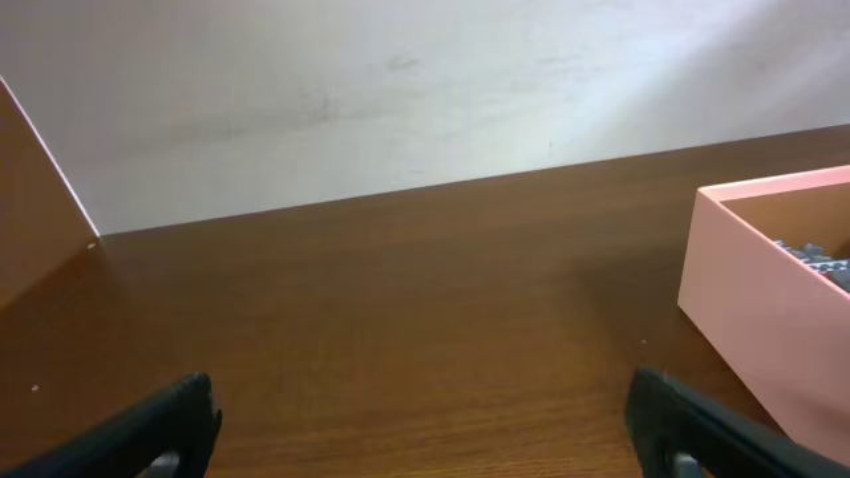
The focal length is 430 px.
1. Where's the box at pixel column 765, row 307 relative to the claw, left or right?
[A] right
[B] left
A
2. Given the gripper's current pointing direction, how far ahead of the fingertips is the box?
[A] 25.1 cm
[B] 12.6 cm
B
